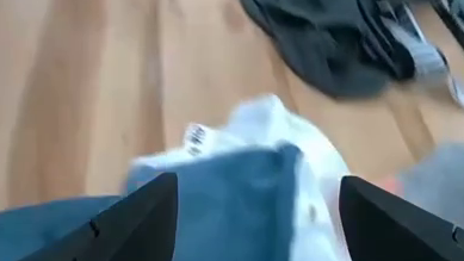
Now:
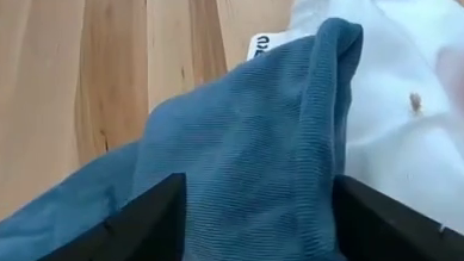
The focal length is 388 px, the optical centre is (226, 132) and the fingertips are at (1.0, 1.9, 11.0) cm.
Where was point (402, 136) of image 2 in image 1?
[307, 234]
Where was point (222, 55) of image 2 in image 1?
[162, 133]
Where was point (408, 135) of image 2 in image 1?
[306, 236]
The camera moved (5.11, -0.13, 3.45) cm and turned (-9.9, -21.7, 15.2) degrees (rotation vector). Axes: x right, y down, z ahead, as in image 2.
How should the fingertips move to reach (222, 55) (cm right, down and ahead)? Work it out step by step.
In image 1: (162, 133)
Lens distortion: small
With the camera's turn undone = (162, 133) rotated by (9.9, 21.7, -15.2) degrees = (303, 62)
Disparity in x = 303 - 222 = 81 px
Pixels from centre = 303 - 226 = 77 px
Depth = (focal length × move right - pixels from centre × move ahead) / disparity = (388 × 5.11 - 77 × 3.45) / 81 = (1982.68 - 265.65) / 81 = 1717.03 / 81 = 21.2 cm
Right of the camera = (x - centre x) × depth / focal length = (222 - 226) × 21.2 / 388 = -0.2 cm
Down from the camera = (y - centre y) × depth / focal length = (55 - 132) × 21.2 / 388 = -4.2 cm
From the fingertips = (right, down, depth) - fingertips = (-0.2, -4.2, 21.2) - (1.0, 1.9, 11.0) = (-1.2, -6.1, 10.2) cm
Between the fingers? no
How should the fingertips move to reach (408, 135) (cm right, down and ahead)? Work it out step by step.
In image 1: (306, 236)
Lens distortion: small
With the camera's turn undone = (306, 236) rotated by (9.9, 21.7, -15.2) degrees = (496, 129)
Disparity in x = 496 - 408 = 88 px
Pixels from centre = 496 - 226 = 270 px
Depth = (focal length × move right - pixels from centre × move ahead) / disparity = (388 × 5.11 - 270 × 3.45) / 88 = (1982.68 - 931.5) / 88 = 1051.18 / 88 = 11.9 cm
Right of the camera = (x - centre x) × depth / focal length = (408 - 226) × 11.9 / 388 = 5.6 cm
Down from the camera = (y - centre y) × depth / focal length = (135 - 132) × 11.9 / 388 = 0.1 cm
From the fingertips = (right, down, depth) - fingertips = (5.6, 0.1, 11.9) - (1.0, 1.9, 11.0) = (4.6, -1.8, 0.9) cm
Between the fingers? no
